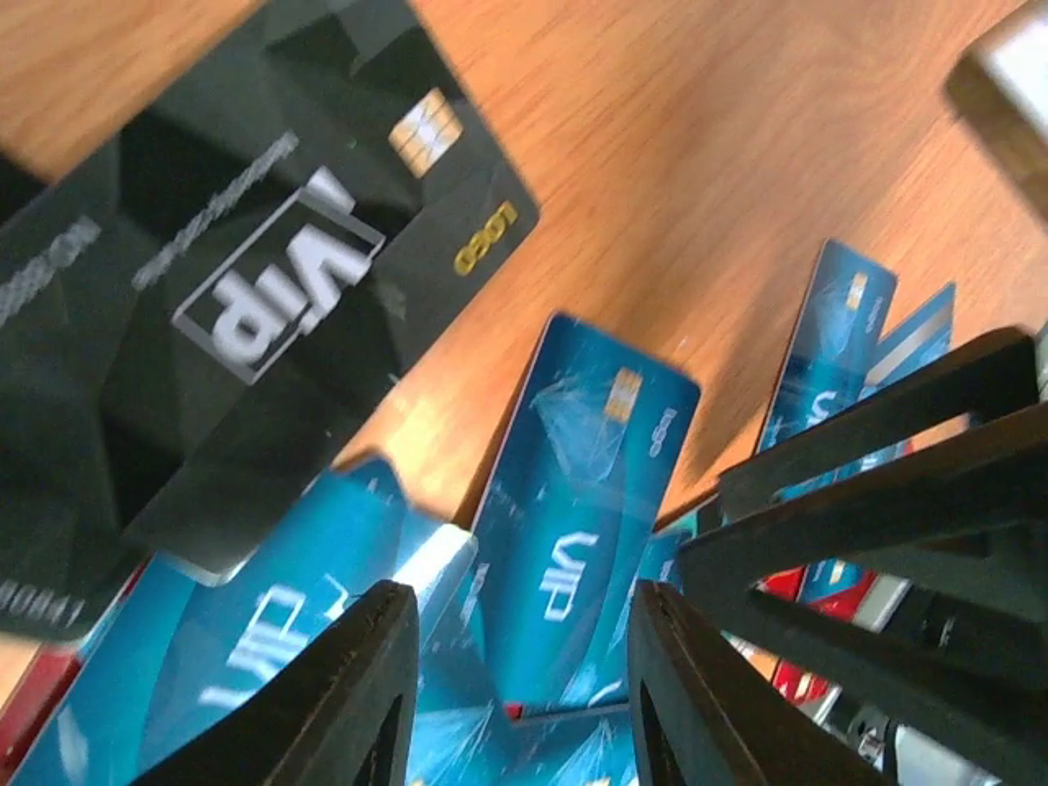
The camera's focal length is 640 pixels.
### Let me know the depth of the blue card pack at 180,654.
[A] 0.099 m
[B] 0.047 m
A

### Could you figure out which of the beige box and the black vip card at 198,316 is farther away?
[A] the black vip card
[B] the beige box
B

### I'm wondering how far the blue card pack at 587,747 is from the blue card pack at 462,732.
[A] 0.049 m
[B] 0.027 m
A

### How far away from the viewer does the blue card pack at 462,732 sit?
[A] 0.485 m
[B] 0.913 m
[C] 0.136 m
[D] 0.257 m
C

